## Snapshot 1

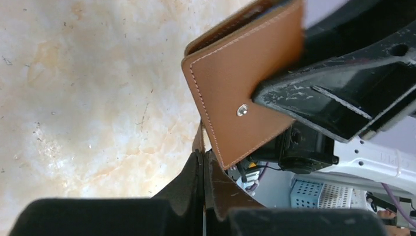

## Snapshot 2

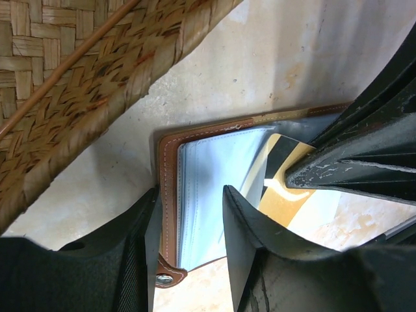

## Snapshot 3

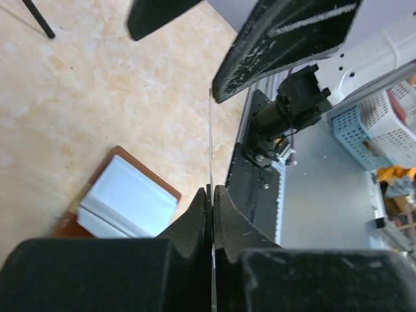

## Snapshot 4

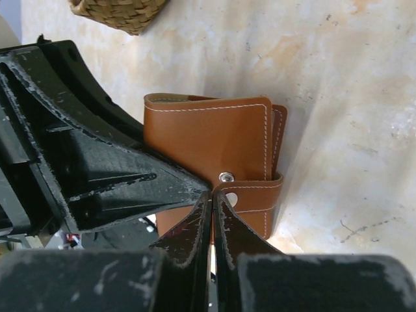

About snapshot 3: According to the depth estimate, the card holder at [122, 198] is 0.304 m from the camera.
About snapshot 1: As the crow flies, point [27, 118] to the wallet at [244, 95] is 0.159 m.
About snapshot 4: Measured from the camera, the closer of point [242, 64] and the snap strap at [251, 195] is the snap strap at [251, 195].
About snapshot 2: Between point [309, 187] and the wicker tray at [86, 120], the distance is 0.151 m.
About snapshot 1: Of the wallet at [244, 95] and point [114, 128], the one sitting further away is point [114, 128].
